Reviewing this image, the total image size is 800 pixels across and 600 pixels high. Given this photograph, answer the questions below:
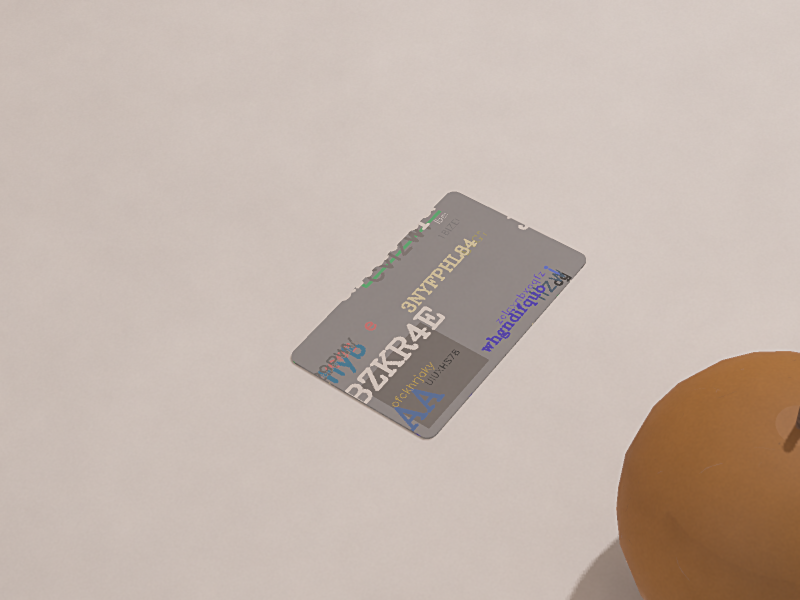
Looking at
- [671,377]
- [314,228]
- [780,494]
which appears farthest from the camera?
[314,228]

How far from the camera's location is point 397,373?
1.532 feet

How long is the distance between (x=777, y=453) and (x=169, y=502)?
0.580 ft

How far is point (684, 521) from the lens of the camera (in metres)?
0.360

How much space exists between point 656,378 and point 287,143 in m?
0.156

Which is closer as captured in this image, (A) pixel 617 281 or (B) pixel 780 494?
(B) pixel 780 494

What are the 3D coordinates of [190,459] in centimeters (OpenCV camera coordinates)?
(-6.1, 4.6, 45.2)

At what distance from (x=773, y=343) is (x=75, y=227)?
22.8cm

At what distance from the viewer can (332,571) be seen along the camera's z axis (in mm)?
426

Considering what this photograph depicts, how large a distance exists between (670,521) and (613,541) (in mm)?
66

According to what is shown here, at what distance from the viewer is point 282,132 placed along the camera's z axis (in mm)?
538

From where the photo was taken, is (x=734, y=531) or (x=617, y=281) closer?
(x=734, y=531)

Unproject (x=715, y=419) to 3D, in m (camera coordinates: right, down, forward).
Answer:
(0.074, 0.028, 0.366)

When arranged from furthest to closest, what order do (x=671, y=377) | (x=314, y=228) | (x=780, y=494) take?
(x=314, y=228)
(x=671, y=377)
(x=780, y=494)

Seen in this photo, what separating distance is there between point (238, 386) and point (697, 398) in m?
0.153

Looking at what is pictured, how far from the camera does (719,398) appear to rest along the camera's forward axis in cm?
37.0

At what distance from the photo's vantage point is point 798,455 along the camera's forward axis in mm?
354

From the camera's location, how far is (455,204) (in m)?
0.511

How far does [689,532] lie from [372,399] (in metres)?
0.130

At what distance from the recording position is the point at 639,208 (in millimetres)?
506

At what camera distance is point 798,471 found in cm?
35.3

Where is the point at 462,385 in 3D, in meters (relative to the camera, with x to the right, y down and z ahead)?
(0.019, 0.025, 0.463)
